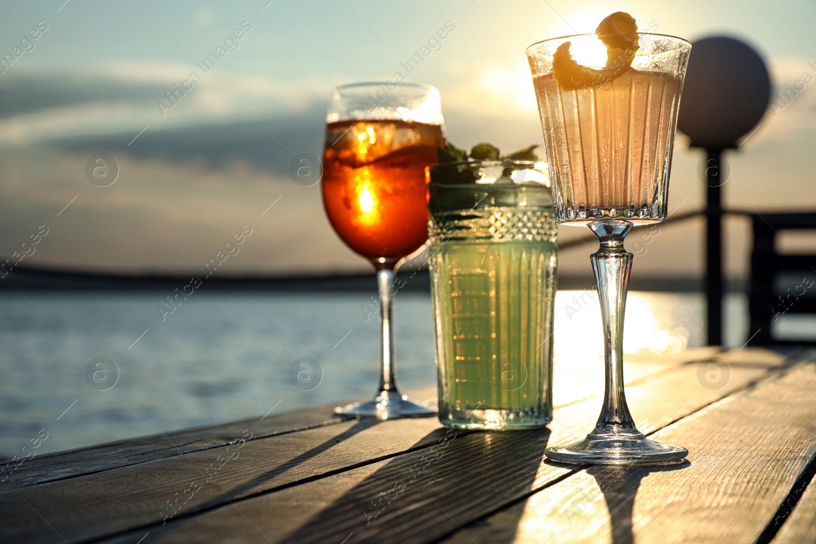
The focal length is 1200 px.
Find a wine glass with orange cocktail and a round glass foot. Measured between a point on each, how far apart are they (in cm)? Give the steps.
Wine glass with orange cocktail: at (380, 197), depth ≈ 77.9 cm
Round glass foot: at (616, 451), depth ≈ 56.6 cm
Offset in the image plane ≈ 17.6 cm
Depth offset = 77.9 − 56.6 = 21.3 cm
Distance = √(offset in the image plane² + depth offset²) = √(17.6² + 21.3²) = 27.6 cm
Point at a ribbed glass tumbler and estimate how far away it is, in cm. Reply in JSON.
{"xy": [493, 293], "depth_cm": 67.7}
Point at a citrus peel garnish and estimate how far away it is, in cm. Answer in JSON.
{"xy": [615, 54], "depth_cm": 57.9}
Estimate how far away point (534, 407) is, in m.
0.666
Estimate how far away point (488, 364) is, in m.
0.671
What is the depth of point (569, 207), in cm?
61.0
